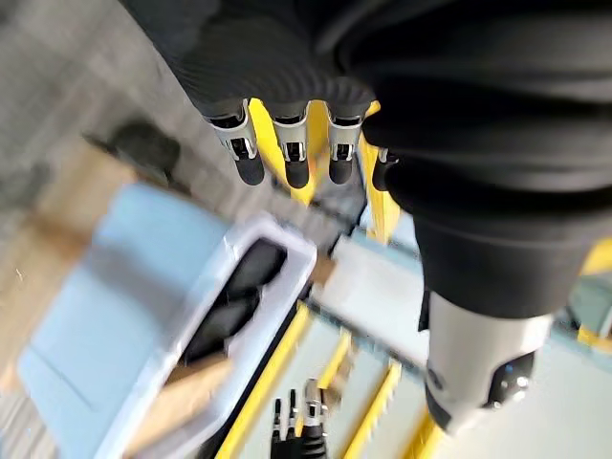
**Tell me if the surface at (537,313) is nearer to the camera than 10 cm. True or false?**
True

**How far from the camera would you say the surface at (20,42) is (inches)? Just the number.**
17.4

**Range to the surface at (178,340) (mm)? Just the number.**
395

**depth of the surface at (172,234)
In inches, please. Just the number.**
18.2

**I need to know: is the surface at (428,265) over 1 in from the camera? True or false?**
True

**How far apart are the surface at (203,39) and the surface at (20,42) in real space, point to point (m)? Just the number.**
0.619

